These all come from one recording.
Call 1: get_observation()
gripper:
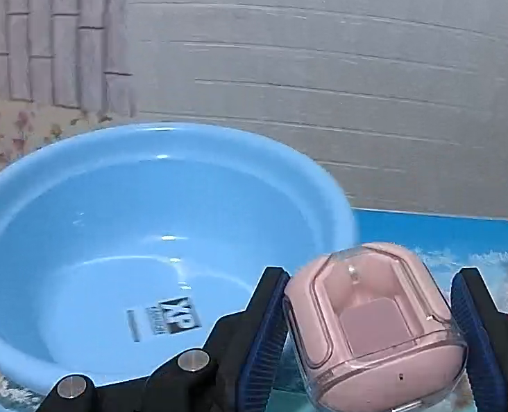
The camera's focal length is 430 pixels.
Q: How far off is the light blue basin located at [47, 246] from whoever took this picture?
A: roughly 311 millimeters
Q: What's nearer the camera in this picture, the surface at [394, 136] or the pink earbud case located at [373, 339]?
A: the pink earbud case located at [373, 339]
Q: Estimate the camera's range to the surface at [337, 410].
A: roughly 93 millimeters
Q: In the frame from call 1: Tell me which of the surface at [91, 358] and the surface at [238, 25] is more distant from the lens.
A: the surface at [238, 25]
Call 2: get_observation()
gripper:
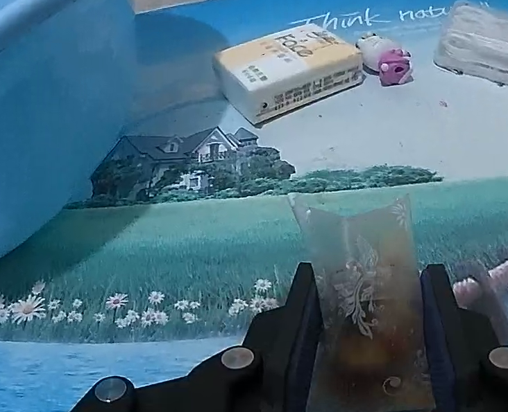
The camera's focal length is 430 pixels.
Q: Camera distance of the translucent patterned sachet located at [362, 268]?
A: roughly 112 millimeters
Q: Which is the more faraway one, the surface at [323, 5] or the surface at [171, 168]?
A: the surface at [323, 5]
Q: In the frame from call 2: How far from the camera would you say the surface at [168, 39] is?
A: roughly 282 millimeters
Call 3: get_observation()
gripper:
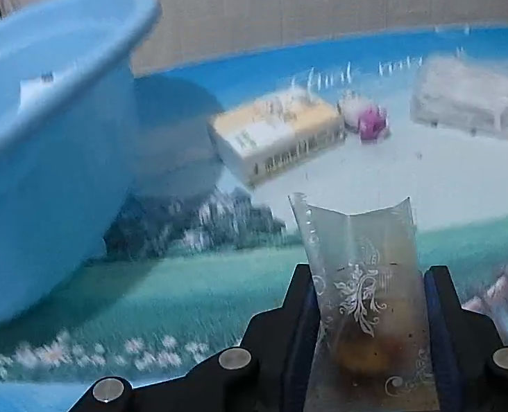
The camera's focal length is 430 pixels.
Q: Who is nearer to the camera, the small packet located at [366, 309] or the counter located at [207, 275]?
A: the small packet
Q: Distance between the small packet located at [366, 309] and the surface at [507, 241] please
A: roughly 95 millimeters
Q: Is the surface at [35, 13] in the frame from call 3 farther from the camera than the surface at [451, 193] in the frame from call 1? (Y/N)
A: N
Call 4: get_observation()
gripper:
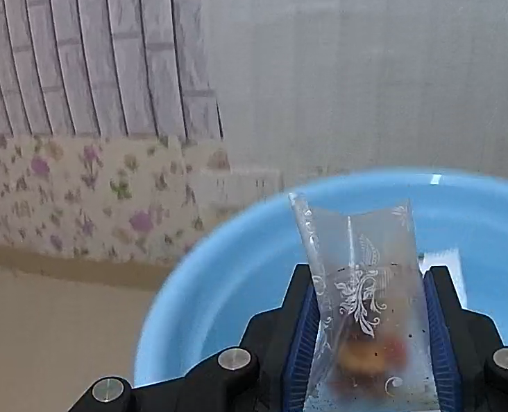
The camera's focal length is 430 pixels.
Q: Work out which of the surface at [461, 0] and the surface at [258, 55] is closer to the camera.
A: the surface at [461, 0]
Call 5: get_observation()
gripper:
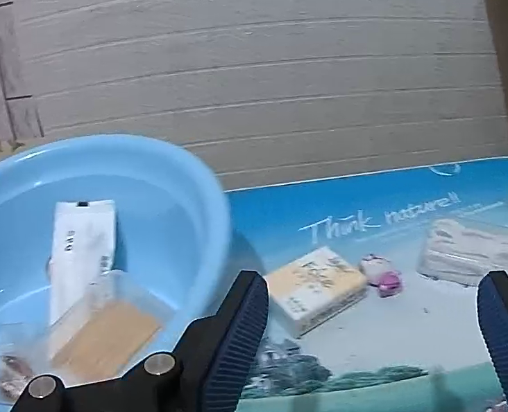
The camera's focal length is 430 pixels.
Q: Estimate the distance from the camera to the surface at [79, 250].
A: roughly 306 millimeters
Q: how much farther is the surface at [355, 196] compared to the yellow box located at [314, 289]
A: roughly 121 millimeters
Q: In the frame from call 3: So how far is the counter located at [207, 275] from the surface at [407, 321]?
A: roughly 98 millimeters
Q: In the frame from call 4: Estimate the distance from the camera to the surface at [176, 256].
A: roughly 1074 millimeters
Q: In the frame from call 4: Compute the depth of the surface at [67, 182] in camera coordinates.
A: roughly 1021 millimeters
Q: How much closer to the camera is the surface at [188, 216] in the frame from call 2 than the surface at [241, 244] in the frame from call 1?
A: 182 millimeters
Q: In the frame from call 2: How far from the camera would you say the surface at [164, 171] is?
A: roughly 187 millimeters
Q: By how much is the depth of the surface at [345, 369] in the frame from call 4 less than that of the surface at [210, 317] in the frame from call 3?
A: 58 millimeters
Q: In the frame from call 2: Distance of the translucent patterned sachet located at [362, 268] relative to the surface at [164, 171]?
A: roughly 107 millimeters
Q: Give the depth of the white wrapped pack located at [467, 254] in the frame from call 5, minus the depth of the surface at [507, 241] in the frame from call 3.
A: 127 millimeters
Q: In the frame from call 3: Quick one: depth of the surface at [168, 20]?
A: roughly 740 millimeters
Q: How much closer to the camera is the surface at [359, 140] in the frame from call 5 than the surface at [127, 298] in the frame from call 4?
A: 303 millimeters
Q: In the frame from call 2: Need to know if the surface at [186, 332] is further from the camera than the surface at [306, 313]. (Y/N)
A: Y
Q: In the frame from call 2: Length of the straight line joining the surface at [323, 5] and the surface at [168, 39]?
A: roughly 116 millimeters
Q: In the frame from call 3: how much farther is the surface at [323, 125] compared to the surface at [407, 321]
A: roughly 111 millimeters
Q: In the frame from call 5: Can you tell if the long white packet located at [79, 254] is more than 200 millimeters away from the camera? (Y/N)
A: Y
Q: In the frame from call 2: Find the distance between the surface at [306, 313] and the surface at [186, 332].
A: roughly 51 millimeters
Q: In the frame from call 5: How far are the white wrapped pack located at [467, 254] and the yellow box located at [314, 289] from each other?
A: roughly 120 millimeters
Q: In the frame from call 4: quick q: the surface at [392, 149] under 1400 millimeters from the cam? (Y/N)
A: Y
